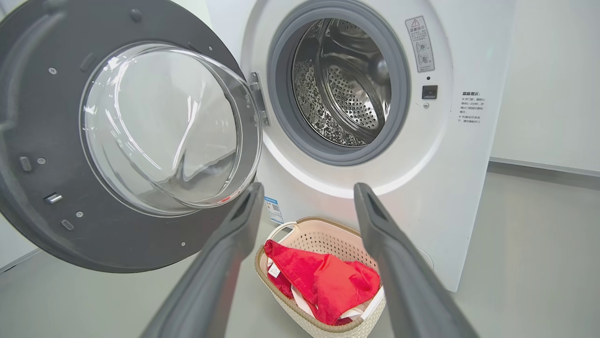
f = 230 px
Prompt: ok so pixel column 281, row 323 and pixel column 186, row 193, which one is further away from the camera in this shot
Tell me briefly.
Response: Pixel column 281, row 323, I'd say.

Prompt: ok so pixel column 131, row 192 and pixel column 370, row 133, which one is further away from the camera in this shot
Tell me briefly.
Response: Pixel column 370, row 133, I'd say.

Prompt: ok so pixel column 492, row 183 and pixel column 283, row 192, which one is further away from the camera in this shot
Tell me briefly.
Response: Pixel column 492, row 183, I'd say.

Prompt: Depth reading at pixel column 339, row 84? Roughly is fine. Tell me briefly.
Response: Roughly 54 centimetres.

